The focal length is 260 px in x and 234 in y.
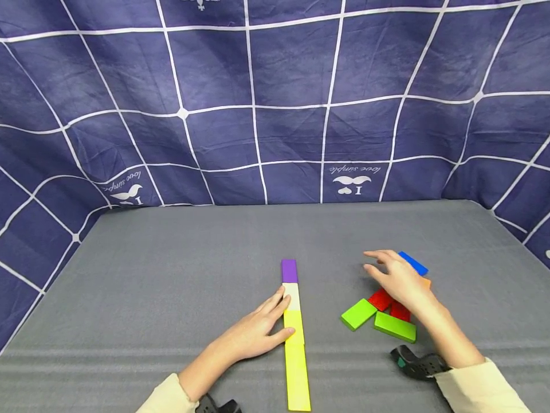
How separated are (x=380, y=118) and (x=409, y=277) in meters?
0.353

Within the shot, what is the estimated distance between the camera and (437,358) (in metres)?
0.381

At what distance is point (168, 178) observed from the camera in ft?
2.213

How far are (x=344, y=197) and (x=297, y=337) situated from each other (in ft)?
1.418

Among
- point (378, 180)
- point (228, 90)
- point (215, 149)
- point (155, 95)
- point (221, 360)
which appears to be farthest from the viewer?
point (378, 180)

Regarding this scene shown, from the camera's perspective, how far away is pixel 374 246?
61.1 cm

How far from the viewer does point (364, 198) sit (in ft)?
2.431

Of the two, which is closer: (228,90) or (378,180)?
(228,90)

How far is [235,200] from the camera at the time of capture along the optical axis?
70.8 cm

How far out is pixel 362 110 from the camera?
555 millimetres

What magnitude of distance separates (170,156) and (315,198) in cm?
40.0

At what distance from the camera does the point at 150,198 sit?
2.310 feet

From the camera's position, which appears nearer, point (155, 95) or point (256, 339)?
point (256, 339)

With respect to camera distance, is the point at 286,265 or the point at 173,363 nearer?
the point at 173,363

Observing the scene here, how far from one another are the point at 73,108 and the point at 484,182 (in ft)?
3.093

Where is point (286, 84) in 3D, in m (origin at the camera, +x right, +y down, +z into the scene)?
(0.019, -0.256, 0.501)

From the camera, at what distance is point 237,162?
636mm

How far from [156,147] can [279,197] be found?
343 millimetres

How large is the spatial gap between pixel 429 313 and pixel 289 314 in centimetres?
20.5

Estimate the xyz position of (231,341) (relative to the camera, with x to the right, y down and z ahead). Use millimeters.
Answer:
(-68, 228, 396)

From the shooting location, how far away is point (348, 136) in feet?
1.934

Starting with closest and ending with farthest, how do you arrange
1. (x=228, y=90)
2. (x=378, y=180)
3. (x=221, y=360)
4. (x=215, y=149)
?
(x=221, y=360)
(x=228, y=90)
(x=215, y=149)
(x=378, y=180)

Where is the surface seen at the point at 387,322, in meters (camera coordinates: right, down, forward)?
(0.183, 0.210, 0.455)
